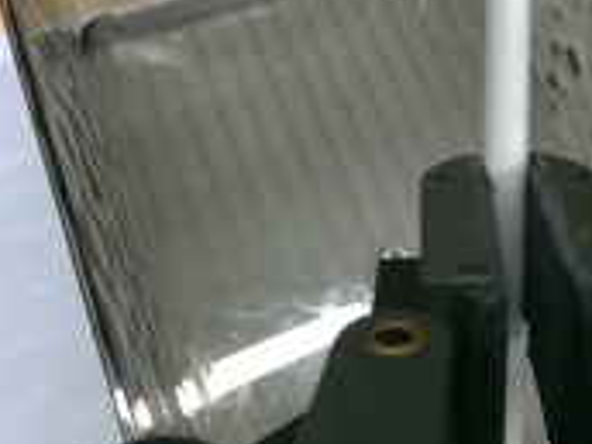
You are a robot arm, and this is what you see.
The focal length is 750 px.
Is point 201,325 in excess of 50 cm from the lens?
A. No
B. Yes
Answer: A
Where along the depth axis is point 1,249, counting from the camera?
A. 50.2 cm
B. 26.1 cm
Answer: B
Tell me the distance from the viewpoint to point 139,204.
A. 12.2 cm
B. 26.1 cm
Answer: B
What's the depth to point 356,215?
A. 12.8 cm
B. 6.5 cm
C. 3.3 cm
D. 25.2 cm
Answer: D
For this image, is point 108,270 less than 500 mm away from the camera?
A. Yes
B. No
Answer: A
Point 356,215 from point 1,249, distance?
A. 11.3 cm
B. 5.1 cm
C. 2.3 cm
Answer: A
